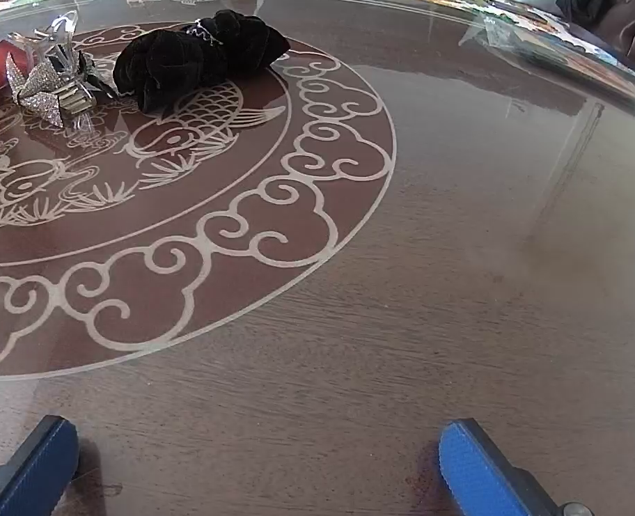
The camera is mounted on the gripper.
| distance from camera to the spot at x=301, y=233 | 0.161 meters |
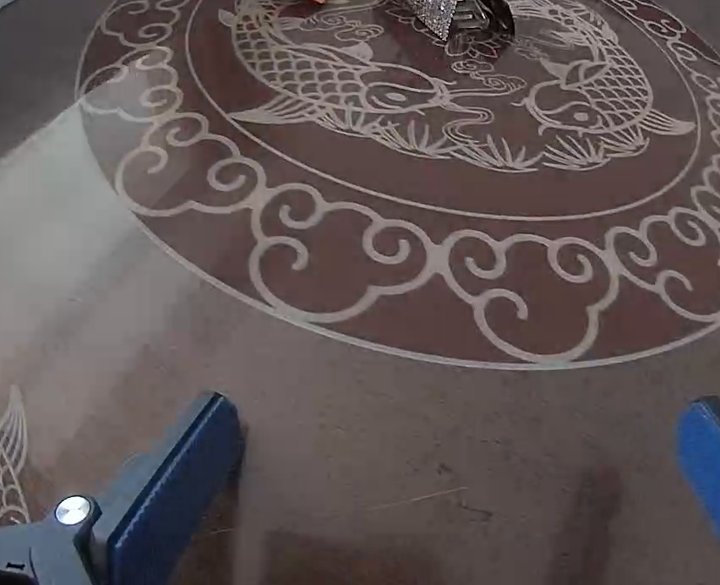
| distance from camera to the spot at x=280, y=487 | 0.116 meters |
